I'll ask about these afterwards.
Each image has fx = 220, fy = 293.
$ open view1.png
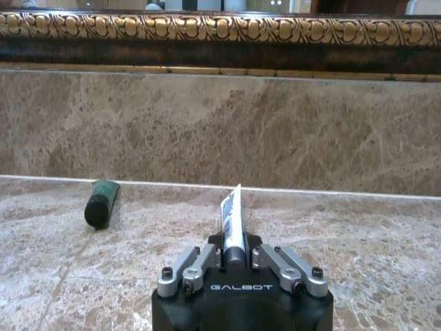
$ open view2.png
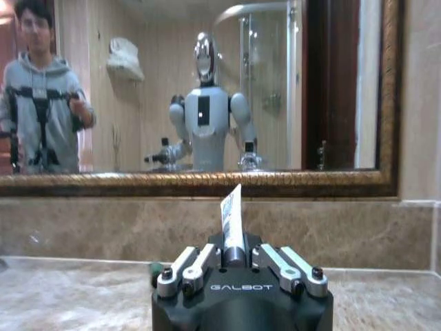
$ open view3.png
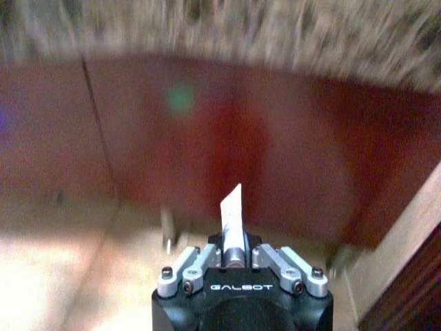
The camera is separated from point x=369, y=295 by 26.9 inches.
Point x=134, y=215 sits 35.2 inches from the camera.
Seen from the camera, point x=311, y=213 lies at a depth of 24.7 inches.
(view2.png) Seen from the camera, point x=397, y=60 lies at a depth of 19.8 inches.
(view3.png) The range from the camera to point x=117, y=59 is 17.4 inches.
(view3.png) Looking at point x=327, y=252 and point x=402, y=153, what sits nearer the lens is point x=402, y=153.
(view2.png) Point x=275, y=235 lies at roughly 21.7 inches from the camera.
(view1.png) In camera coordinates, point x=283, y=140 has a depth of 12.7 inches.
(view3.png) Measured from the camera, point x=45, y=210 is 34.3 inches away.
